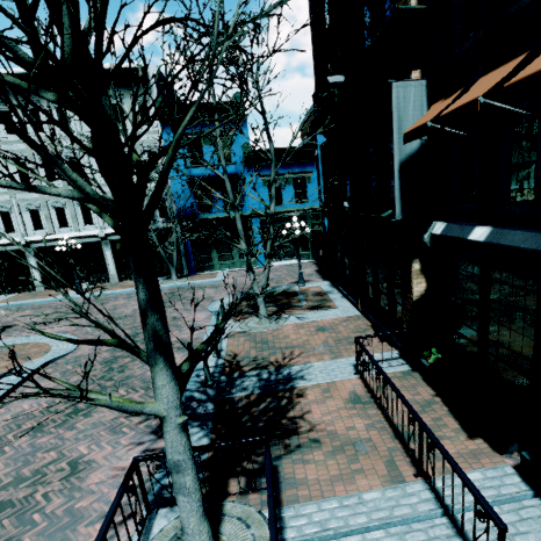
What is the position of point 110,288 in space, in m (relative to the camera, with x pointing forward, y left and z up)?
(25.94, 10.42, -1.32)

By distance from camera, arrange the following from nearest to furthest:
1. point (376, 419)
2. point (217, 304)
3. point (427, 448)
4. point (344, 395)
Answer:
point (427, 448) → point (376, 419) → point (344, 395) → point (217, 304)

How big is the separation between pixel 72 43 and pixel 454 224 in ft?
22.8

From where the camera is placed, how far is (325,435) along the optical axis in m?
7.05

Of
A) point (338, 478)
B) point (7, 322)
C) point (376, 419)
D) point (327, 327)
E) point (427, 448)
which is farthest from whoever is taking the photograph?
point (7, 322)

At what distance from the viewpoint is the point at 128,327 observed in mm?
16698

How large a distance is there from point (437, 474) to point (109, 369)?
1028 centimetres

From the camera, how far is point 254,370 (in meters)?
10.4

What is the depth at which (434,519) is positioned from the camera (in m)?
4.77

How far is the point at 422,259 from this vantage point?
8.89m

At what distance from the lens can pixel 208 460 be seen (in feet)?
22.6

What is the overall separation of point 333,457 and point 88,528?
4.09 meters

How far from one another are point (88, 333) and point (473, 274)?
15236mm

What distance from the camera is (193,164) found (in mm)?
26661

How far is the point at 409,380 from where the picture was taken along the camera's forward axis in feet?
28.6

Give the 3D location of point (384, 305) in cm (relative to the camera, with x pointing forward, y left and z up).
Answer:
(1234, -397, -123)

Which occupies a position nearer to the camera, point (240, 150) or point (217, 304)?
point (217, 304)

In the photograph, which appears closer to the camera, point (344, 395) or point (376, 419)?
point (376, 419)

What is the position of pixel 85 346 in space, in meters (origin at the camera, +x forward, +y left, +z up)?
(14.90, 7.01, -2.99)

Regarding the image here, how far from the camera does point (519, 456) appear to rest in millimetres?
5821

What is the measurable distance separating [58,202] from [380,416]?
26.5 m

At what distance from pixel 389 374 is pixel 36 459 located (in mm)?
8095
